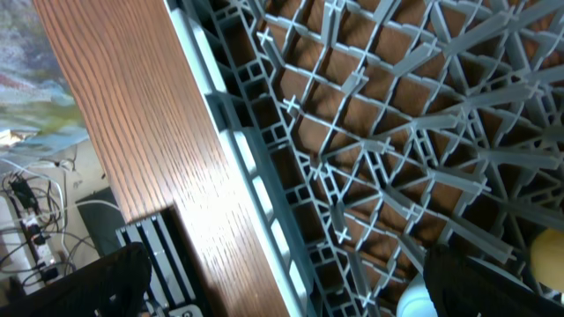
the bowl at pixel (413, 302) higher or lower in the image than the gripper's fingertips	Lower.
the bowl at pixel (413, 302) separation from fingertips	20 centimetres.
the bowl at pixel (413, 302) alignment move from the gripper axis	11 centimetres to the right and 14 centimetres down.
